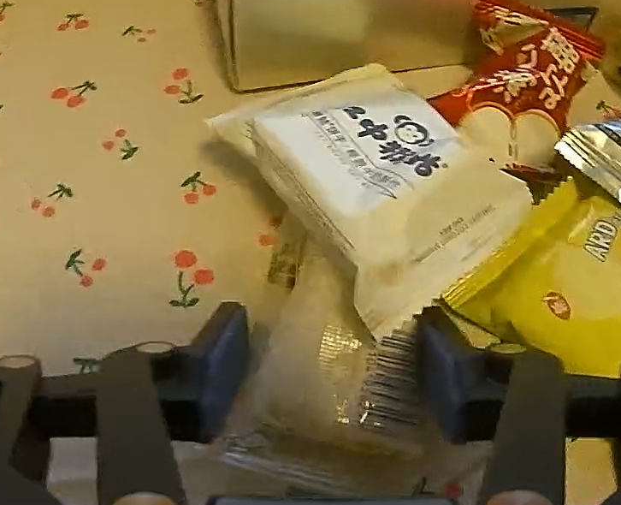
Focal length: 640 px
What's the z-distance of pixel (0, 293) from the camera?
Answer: 17.3 centimetres
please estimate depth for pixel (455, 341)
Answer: 12.1 centimetres
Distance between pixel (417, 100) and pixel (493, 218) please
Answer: 4.6 centimetres
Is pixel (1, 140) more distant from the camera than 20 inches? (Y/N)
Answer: N
